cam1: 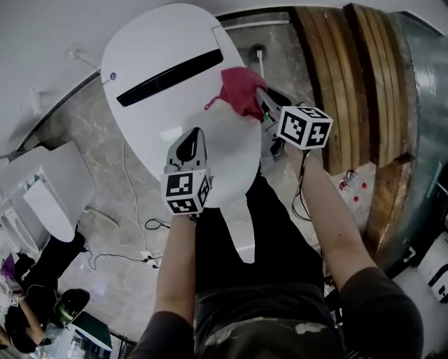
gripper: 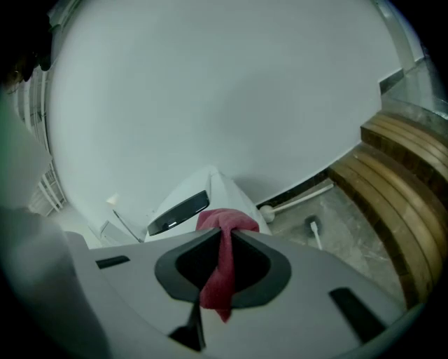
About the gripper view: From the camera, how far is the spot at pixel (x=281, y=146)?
0.431 m
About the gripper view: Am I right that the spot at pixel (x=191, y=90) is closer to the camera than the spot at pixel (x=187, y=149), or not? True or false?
true
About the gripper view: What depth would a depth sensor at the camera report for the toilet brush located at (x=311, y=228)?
0.382 m
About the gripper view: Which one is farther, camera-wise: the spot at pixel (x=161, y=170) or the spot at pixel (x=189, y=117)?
the spot at pixel (x=161, y=170)
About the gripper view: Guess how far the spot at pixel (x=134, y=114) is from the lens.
0.367 m
